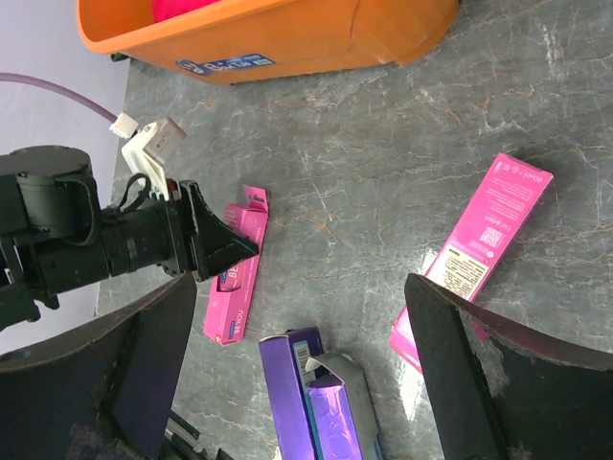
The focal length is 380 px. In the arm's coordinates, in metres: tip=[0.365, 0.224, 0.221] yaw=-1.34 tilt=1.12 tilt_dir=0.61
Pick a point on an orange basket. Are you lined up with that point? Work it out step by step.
Orange basket: at (226, 42)
Where the gripper would land if it went straight down: (451, 280)
Gap right in the picture ≈ -0.139 m
Gap up in the picture ≈ 0.203 m
Picture right, in the arm's axes = (cos(yaw), sin(yaw)) = (cos(-1.34), sin(-1.34)) = (0.229, -0.973)
Picture up, in the arm's axes = (-sin(yaw), cos(yaw)) = (0.973, 0.229)
Move = gap right × picture right + gap up × picture up = -0.139 × (0.229, -0.973) + 0.203 × (0.973, 0.229) = (0.166, 0.182) m
Goal = tip + move = (0.365, 0.224) + (0.166, 0.182) = (0.531, 0.406) m
Distance to move = √(0.166² + 0.182²) = 0.246 m
Lined up (within 0.02 m)? 0.246 ≥ 0.02, so no
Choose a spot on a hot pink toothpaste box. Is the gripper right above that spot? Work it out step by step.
Hot pink toothpaste box: at (511, 187)
Where the gripper would land if it went straight down: (451, 280)
Gap right in the picture ≈ 0.055 m
Gap up in the picture ≈ 0.064 m
Picture right, in the arm's axes = (cos(yaw), sin(yaw)) = (cos(-1.34), sin(-1.34)) = (0.229, -0.973)
Picture up, in the arm's axes = (-sin(yaw), cos(yaw)) = (0.973, 0.229)
Move = gap right × picture right + gap up × picture up = 0.055 × (0.229, -0.973) + 0.064 × (0.973, 0.229) = (0.075, -0.039) m
Goal = tip + move = (0.365, 0.224) + (0.075, -0.039) = (0.440, 0.185) m
Distance to move = √(0.075² + (-0.039)²) = 0.085 m
Lined up (within 0.02 m)? 0.085 ≥ 0.02, so no
